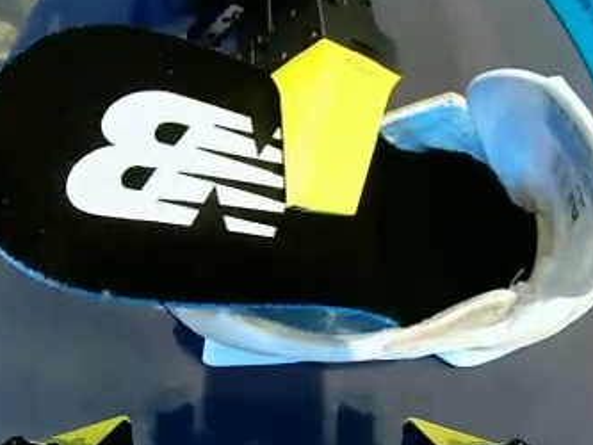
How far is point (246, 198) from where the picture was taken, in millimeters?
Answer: The depth is 77 mm.
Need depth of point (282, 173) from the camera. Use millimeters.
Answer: Depth: 83 mm.
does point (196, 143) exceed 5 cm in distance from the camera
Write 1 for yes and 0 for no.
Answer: 1
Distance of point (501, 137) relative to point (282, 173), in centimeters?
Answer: Close to 8.9 cm.
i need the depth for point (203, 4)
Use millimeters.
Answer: It's 134 mm away.
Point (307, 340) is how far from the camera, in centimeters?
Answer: Somewhere near 12.4 cm.
